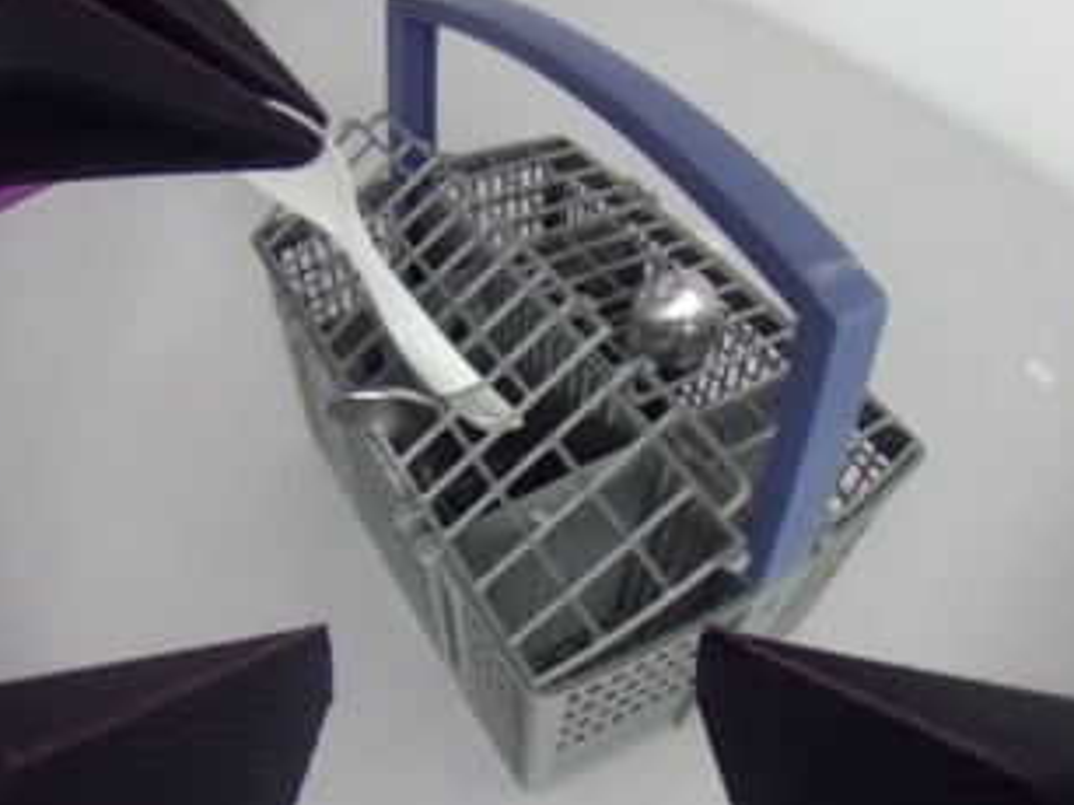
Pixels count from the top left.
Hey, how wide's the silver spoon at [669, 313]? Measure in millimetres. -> Looks like 29 mm.
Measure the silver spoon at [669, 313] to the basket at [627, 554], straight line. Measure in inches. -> Looks like 3.0 in.
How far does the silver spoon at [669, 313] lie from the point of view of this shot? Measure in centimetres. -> Maybe 23.7 cm.
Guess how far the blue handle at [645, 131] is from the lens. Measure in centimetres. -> 16.7 cm or so.
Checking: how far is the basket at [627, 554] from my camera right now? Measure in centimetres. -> About 20.6 cm.
